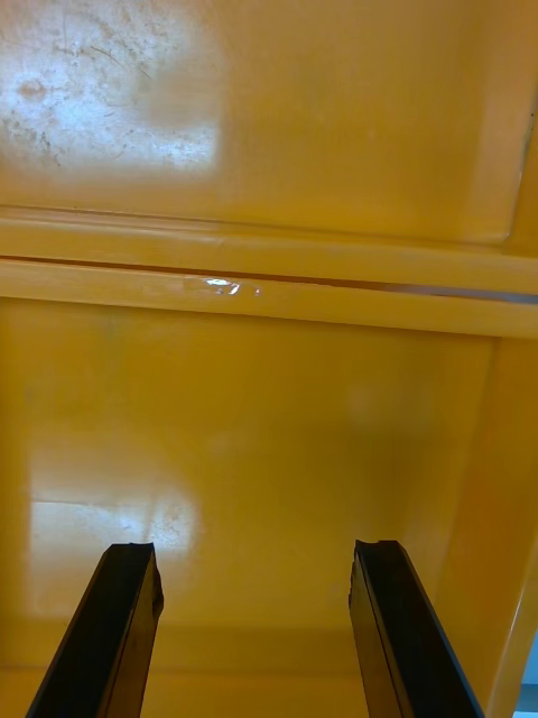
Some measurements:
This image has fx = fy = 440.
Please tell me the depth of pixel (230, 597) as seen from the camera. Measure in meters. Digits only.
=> 0.294
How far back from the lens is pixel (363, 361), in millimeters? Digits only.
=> 256
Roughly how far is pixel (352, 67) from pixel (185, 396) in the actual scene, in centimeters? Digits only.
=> 19.4
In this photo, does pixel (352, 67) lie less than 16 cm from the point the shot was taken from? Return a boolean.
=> false
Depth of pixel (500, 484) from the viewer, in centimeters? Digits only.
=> 24.8
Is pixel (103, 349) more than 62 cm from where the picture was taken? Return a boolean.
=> false
